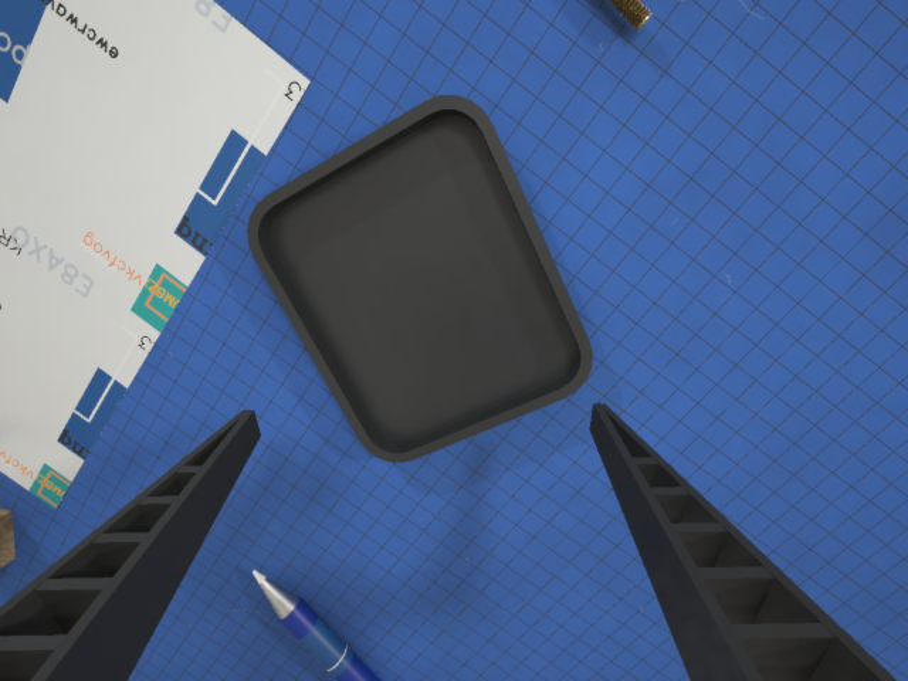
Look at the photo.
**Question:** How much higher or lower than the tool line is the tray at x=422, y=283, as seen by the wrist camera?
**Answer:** Up 0.9 centimetres

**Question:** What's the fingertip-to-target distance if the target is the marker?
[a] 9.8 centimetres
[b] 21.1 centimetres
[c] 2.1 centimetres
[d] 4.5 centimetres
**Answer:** [b]

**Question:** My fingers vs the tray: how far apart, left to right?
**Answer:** Left 0.6 centimetres

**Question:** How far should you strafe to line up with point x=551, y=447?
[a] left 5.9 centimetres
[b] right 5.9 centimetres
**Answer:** [b]

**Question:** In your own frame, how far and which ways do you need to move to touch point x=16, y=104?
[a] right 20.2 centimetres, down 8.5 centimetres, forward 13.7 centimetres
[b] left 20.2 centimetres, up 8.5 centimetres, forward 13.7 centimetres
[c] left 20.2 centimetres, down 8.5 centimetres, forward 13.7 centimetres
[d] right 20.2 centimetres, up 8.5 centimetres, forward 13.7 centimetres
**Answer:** [b]

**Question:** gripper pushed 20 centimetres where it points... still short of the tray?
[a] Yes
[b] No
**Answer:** [b]

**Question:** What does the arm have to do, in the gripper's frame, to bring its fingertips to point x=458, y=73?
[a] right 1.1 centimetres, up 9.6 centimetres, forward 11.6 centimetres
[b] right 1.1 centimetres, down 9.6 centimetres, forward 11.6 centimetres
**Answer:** [a]

